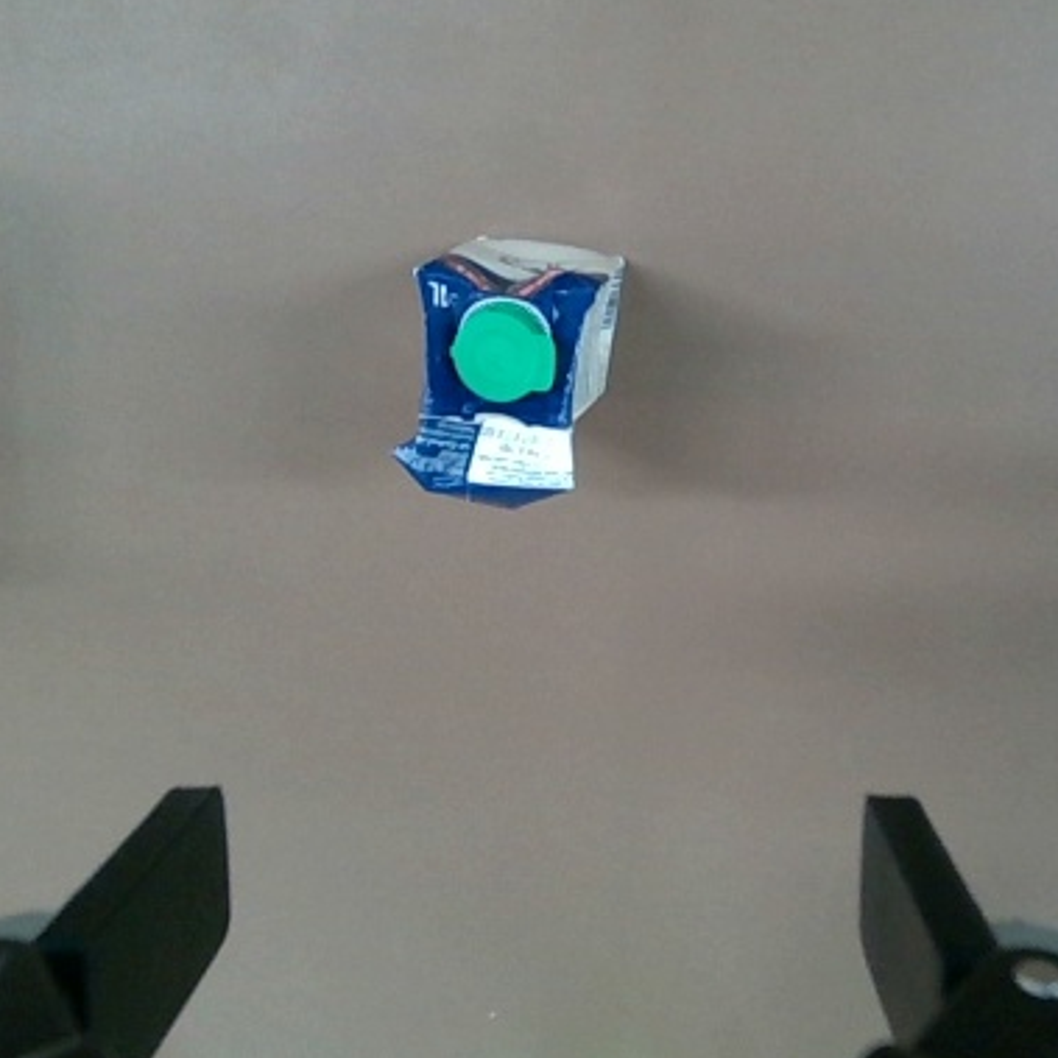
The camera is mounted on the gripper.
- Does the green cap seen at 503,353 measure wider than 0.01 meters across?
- Yes
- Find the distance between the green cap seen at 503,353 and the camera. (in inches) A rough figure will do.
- 14 inches
